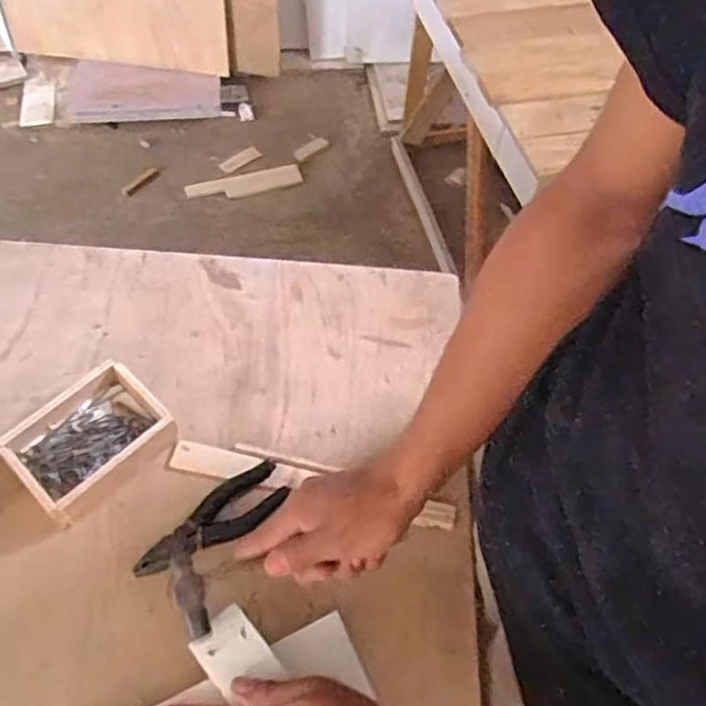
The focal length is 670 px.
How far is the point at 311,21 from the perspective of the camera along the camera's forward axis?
6.626ft

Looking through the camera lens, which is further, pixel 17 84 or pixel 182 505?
pixel 17 84

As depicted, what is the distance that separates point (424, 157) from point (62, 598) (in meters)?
1.595

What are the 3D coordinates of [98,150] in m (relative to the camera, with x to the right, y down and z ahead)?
(-0.764, -0.610, 1.942)

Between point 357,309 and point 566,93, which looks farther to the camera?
point 566,93

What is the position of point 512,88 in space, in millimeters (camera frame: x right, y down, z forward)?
(291, -488, 1217)

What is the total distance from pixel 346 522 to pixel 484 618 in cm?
18.1

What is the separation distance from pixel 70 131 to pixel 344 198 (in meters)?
0.866

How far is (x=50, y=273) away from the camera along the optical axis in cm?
75.0

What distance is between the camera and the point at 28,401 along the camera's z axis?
26.27 inches

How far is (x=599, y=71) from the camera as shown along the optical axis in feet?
4.098

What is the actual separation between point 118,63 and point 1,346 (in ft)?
5.419

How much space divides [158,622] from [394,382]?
12.32 inches

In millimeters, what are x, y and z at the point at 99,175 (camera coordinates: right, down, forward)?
(-746, -524, 1909)

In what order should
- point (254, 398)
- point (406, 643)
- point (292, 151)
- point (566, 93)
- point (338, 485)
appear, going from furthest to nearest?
point (292, 151) → point (566, 93) → point (254, 398) → point (406, 643) → point (338, 485)

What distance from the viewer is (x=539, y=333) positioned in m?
0.488

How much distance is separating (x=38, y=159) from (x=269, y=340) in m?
1.595

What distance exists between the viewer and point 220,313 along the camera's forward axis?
0.735 metres

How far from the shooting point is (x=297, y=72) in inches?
82.47

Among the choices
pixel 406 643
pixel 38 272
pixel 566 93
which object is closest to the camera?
pixel 406 643

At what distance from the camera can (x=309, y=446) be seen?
2.158 ft

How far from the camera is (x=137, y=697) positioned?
0.540 metres

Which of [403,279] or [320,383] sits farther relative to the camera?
[403,279]
